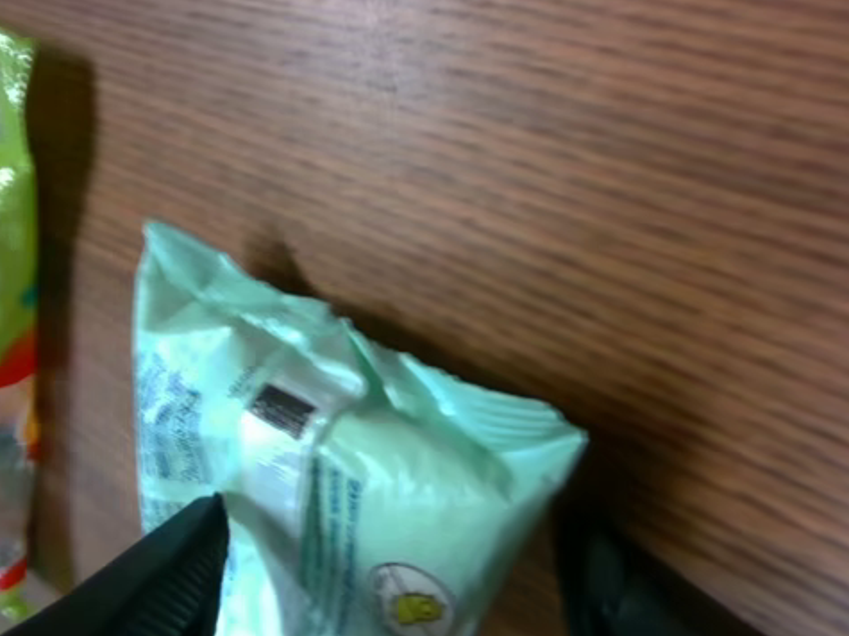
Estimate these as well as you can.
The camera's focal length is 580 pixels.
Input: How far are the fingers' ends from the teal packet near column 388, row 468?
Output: Distance is 2 cm.
